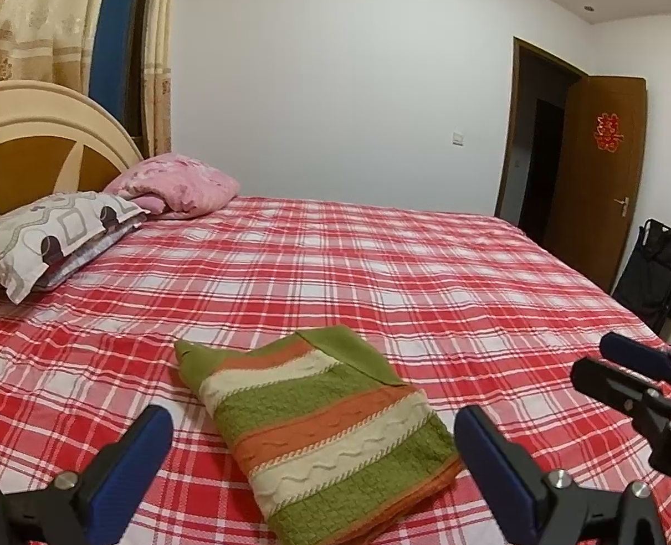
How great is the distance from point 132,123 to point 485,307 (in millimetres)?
1770

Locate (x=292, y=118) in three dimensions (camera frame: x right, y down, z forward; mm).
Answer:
(-269, -1028, 2067)

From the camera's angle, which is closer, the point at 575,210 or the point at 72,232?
the point at 72,232

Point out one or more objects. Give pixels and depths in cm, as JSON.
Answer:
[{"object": "plaid bed", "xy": [376, 275], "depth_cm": 76.4}]

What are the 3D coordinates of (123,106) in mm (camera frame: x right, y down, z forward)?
(-1063, -897, 1337)

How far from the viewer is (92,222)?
67.1 cm

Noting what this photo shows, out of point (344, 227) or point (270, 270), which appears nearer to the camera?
point (270, 270)

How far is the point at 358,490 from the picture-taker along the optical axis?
236mm

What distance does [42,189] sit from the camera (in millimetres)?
762

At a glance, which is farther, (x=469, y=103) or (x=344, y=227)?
(x=469, y=103)

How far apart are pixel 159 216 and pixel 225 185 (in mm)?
382

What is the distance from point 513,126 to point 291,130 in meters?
1.75

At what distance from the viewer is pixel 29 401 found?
0.27 meters

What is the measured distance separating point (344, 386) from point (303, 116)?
2.10 m

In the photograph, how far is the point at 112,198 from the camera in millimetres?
790

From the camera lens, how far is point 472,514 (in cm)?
24.4

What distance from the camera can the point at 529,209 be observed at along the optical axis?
3.91 m

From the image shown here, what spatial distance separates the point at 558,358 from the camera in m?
0.51
